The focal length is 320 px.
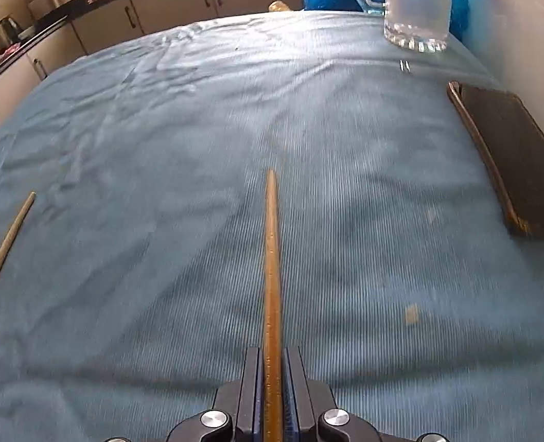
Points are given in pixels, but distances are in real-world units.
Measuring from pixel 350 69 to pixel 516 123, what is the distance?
155 mm

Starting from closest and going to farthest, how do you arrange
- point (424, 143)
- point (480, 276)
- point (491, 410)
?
point (491, 410)
point (480, 276)
point (424, 143)

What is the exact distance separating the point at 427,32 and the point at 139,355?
40.6 cm

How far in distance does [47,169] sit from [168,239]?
0.181m

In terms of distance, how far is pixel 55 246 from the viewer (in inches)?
7.02

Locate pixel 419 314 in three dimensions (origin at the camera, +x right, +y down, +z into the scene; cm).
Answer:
(6.6, 3.9, 12.5)

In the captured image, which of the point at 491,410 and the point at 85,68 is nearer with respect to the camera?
the point at 491,410

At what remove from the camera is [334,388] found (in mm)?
111

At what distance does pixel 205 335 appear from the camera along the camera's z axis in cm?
13.1

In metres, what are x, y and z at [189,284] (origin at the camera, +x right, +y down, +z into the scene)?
(-0.040, 0.030, 0.148)

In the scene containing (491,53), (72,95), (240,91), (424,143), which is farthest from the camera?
(491,53)

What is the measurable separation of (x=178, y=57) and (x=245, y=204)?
27.1 centimetres

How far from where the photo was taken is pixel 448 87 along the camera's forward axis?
0.760ft

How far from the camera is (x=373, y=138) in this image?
7.89 inches

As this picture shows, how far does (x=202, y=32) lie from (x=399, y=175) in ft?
1.213

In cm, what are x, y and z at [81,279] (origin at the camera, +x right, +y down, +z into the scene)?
(-11.1, 3.0, 15.8)

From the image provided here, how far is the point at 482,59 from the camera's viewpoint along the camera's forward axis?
43.1 centimetres

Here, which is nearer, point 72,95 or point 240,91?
point 240,91

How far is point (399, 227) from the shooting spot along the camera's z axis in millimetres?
155

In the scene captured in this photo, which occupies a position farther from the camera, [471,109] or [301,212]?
[471,109]

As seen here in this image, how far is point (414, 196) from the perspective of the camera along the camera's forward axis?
16.7cm

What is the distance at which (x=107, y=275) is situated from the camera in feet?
0.519

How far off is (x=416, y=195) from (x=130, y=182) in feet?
0.597
